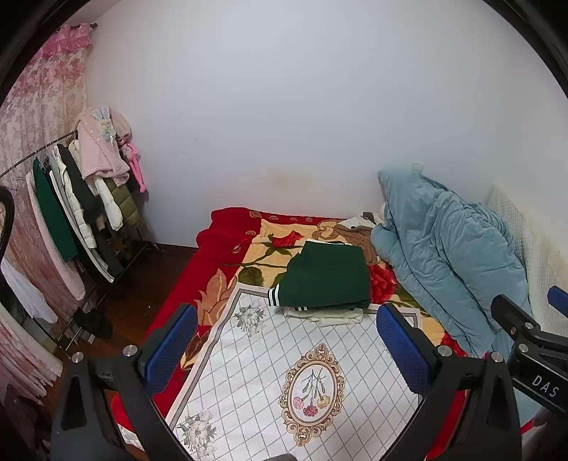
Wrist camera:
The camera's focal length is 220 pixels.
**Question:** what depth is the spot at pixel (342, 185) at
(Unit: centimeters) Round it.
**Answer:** 186 cm

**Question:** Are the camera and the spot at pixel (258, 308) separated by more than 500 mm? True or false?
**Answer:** true

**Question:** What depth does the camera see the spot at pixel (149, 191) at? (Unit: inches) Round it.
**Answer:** 90 in

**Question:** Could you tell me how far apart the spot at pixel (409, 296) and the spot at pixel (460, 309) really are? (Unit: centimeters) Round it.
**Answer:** 40 cm

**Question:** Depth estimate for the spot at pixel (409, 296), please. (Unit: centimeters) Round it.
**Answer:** 129 cm

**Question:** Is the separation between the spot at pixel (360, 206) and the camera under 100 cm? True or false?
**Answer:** false

